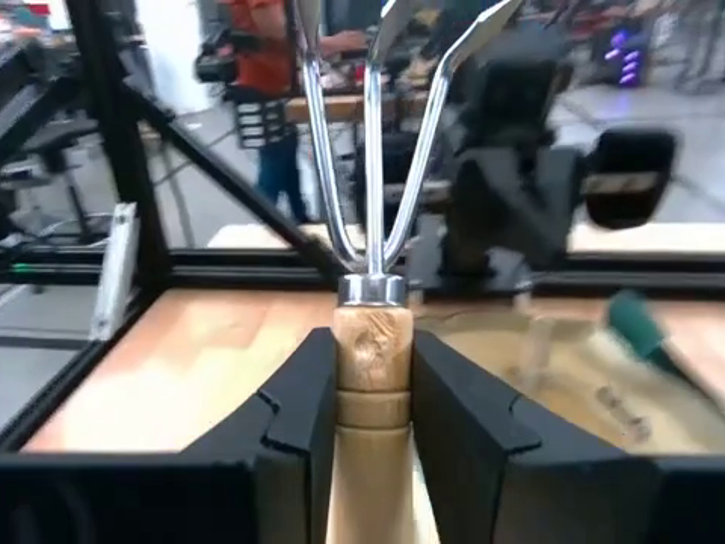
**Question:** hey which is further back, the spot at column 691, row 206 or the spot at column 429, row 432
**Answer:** spot at column 691, row 206

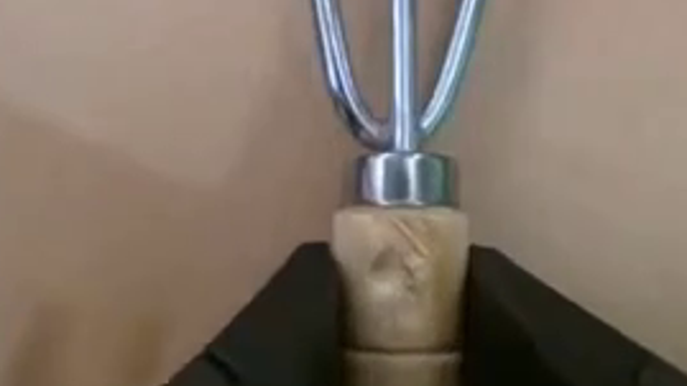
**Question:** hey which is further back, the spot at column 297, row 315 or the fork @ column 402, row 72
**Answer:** fork @ column 402, row 72

